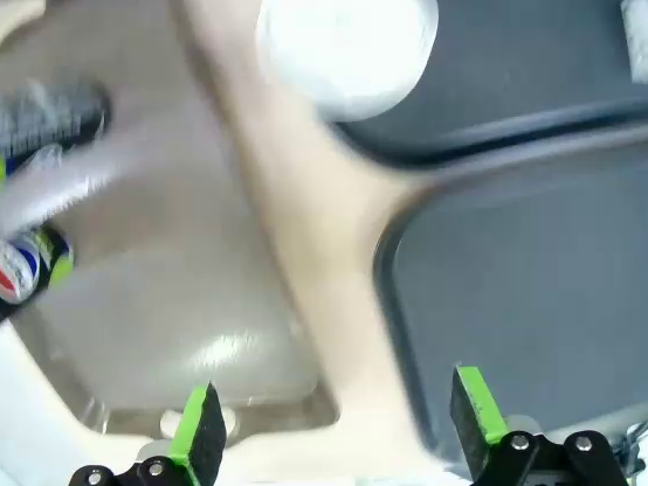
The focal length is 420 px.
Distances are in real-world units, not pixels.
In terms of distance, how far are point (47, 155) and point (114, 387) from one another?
0.832 feet

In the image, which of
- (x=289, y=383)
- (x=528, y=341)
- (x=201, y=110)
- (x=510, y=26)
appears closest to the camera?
(x=510, y=26)

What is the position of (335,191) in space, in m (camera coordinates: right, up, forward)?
(0.007, 0.031, 0.253)

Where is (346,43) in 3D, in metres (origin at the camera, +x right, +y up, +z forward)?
(0.007, 0.057, 0.112)

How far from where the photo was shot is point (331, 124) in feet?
0.77

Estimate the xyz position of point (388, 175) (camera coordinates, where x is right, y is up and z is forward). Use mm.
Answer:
(38, 40, 245)

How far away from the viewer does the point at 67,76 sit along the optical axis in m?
0.24

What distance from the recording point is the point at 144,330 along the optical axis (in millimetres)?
319

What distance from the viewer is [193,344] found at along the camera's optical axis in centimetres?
31.6

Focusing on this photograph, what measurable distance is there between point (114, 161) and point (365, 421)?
279 millimetres

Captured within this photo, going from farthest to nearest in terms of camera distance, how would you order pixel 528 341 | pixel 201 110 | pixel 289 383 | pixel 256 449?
pixel 256 449 → pixel 289 383 → pixel 528 341 → pixel 201 110

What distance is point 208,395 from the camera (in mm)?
127

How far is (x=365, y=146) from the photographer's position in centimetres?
23.8

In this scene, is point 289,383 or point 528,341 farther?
point 289,383

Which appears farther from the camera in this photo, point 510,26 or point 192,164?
point 192,164

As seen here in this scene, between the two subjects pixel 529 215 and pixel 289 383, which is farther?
pixel 289 383

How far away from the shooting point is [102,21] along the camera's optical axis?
0.22m

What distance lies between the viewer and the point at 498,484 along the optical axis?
0.250 feet

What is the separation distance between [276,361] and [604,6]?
0.33m

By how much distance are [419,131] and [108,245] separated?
0.23 meters

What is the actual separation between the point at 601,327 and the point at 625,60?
18.9 centimetres

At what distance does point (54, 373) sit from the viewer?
348 mm

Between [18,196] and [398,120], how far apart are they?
0.30 meters
